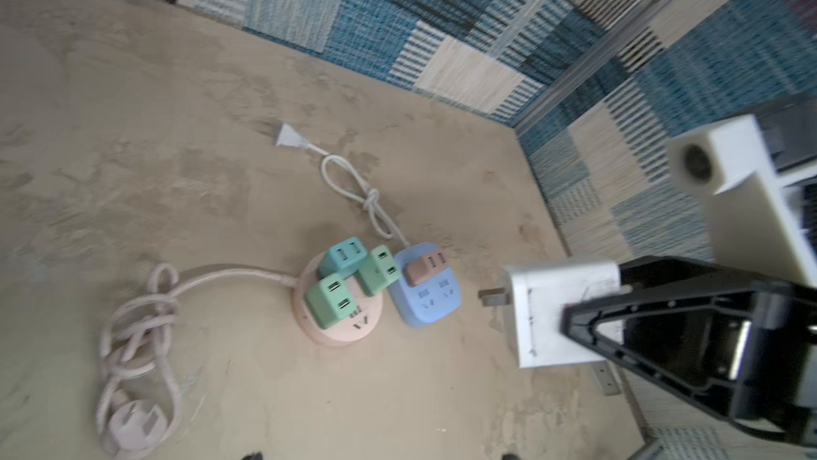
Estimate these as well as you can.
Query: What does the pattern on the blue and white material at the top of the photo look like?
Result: It is a patchwork of blue and off-white blocks, some of them striped.
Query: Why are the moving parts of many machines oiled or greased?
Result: Lubrication reduces friction and wear between the parts as they move.
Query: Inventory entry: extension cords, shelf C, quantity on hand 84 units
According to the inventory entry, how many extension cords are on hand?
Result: There are 84 units on hand.
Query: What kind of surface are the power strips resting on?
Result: A mottled beige-brown surface.
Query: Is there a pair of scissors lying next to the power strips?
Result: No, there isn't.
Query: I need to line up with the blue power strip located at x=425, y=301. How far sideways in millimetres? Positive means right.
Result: 60
